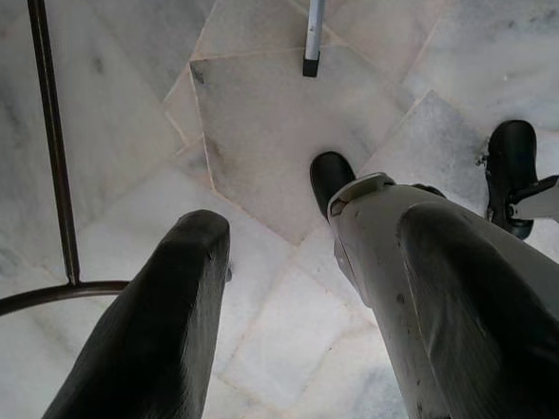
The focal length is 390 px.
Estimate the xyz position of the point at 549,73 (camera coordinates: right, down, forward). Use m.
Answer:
(0.420, -0.212, 0.586)

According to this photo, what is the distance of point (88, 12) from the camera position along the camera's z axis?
0.603 meters

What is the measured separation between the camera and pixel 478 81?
0.594 metres

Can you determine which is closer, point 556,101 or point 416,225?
point 416,225

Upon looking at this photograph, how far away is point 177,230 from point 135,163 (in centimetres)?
60.3

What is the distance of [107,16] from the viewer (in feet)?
1.977

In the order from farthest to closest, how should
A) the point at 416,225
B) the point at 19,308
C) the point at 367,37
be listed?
the point at 367,37 → the point at 19,308 → the point at 416,225

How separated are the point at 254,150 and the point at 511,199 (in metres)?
0.402

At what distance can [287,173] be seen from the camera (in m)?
0.634

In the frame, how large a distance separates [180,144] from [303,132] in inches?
7.94

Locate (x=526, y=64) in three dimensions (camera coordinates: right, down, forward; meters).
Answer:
(0.384, -0.226, 0.585)

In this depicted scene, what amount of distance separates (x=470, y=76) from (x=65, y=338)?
82.6 centimetres

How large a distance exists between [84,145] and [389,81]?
50.4cm

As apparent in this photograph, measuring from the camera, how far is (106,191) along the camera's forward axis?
25.79 inches

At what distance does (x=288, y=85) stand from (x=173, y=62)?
18.5cm

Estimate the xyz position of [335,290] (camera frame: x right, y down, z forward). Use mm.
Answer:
(96, 139, 664)

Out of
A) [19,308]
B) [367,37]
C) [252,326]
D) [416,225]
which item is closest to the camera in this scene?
[416,225]

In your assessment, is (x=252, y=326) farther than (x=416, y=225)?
Yes

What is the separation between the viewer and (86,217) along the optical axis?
66.6cm

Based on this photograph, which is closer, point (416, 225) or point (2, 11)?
point (416, 225)

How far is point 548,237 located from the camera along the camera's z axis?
0.635m

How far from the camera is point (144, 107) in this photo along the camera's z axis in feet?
2.051

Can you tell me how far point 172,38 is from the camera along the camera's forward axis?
60.4cm
